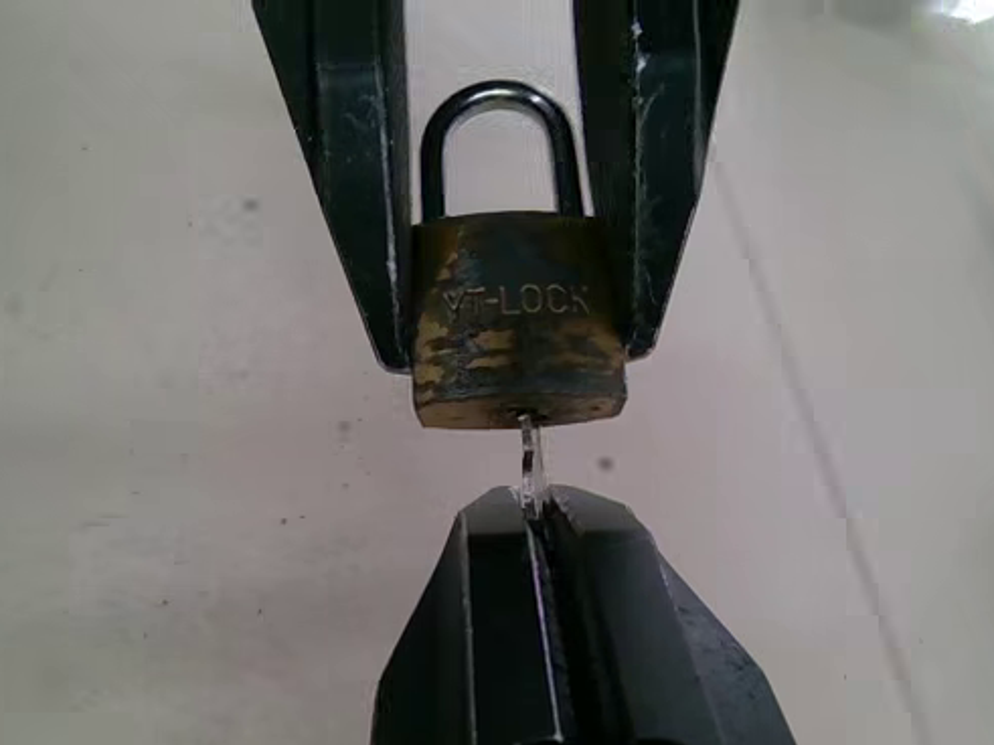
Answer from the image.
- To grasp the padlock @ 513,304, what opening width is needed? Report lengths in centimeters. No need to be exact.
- The padlock @ 513,304: about 2 centimeters.
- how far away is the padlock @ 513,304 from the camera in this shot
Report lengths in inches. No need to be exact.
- Looks like 4 inches.
